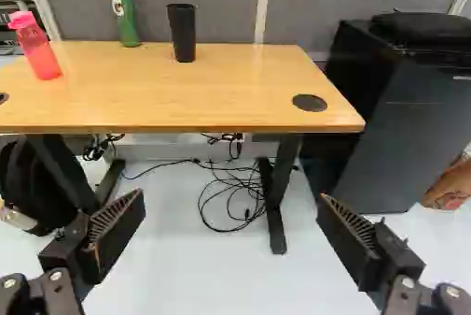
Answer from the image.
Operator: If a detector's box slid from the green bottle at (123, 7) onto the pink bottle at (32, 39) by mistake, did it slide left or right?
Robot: Left
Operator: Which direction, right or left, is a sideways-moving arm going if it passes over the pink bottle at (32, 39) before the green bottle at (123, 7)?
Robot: Right
